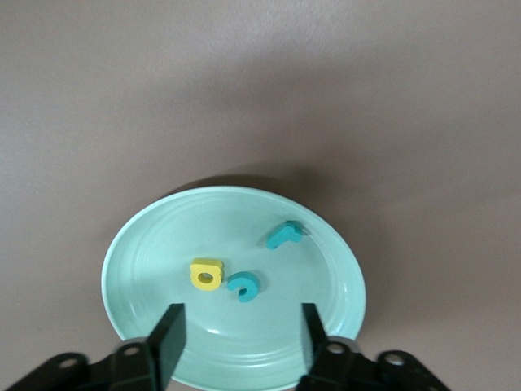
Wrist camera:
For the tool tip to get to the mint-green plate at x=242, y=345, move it 0.8 cm to the left, 7.7 cm down and 10.7 cm forward.
